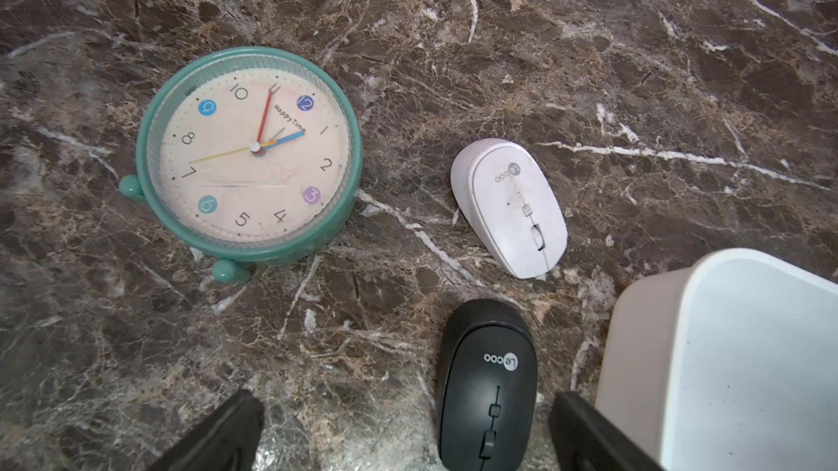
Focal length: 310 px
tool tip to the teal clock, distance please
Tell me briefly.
Distance from the fingertips to the teal clock: 15.8 cm.
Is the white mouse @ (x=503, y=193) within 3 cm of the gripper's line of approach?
no
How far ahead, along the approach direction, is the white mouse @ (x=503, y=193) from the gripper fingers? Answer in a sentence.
To be level with the white mouse @ (x=503, y=193), the gripper must still advance 12.9 cm.
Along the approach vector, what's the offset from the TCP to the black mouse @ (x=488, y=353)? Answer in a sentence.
Ignoring sideways offset, the black mouse @ (x=488, y=353) is ahead of the fingertips along the approach axis by 6.8 cm.
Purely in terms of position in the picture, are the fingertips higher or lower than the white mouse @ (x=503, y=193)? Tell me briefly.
The fingertips are lower in the picture.
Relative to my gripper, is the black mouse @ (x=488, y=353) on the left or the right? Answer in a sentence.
For alignment with the black mouse @ (x=488, y=353), the direction of travel is right.
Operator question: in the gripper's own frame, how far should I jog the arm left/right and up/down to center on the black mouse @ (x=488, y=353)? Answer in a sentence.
In the gripper frame, pointing the fingers straight at the black mouse @ (x=488, y=353) calls for a shift of 4.7 cm right and 5.2 cm down.
